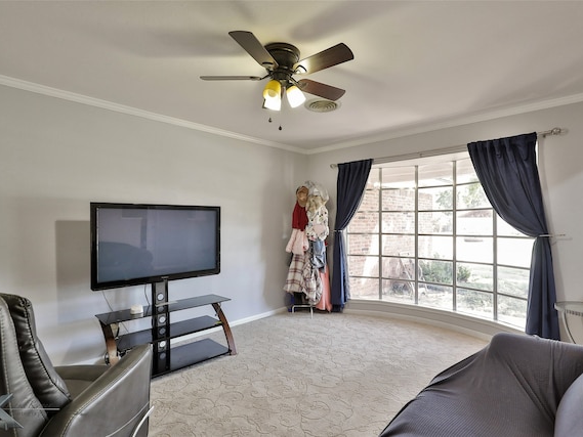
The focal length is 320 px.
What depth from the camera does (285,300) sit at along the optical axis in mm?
4740

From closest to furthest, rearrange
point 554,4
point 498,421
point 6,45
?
point 498,421
point 554,4
point 6,45

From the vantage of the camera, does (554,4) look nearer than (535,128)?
Yes

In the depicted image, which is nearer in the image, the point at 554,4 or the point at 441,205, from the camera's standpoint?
the point at 554,4

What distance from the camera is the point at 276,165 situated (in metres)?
4.65

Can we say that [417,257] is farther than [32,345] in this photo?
Yes

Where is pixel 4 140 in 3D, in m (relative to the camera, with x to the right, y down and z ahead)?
(-2.28, -0.62, 2.64)

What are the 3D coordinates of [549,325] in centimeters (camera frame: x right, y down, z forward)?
(235, 98, 284)

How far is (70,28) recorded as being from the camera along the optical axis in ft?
6.42

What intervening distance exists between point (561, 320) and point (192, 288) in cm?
369

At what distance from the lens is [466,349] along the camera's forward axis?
10.5ft

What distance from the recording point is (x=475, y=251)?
3.75m

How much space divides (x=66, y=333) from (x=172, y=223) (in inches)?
51.0

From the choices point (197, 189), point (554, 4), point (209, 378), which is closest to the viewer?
point (554, 4)

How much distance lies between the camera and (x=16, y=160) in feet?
8.83

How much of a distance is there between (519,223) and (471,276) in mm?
969

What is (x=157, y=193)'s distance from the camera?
3477 mm

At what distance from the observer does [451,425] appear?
1284 mm

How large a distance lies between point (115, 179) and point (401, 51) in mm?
2774

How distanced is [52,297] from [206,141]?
85.6 inches

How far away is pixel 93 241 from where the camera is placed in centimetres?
261

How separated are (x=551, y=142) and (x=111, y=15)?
3.67 meters

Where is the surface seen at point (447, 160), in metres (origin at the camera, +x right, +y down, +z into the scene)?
(1.93, -0.72, 3.91)
